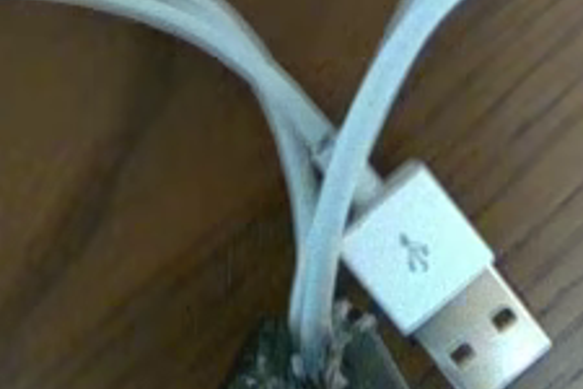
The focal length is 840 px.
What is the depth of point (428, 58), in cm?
9.6
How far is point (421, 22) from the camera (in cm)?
9.5
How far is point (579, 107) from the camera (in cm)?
9.7
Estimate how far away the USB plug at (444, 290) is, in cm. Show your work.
Actual span ≈ 2.6 cm
Edge pixels: (375, 201), (512, 377)
Span in pixels = √((512 - 375)² + (377 - 201)²) = 223 px
Distance = focal length × actual span / span in pixels = 840 × 2.6 / 223 = 9.8 cm
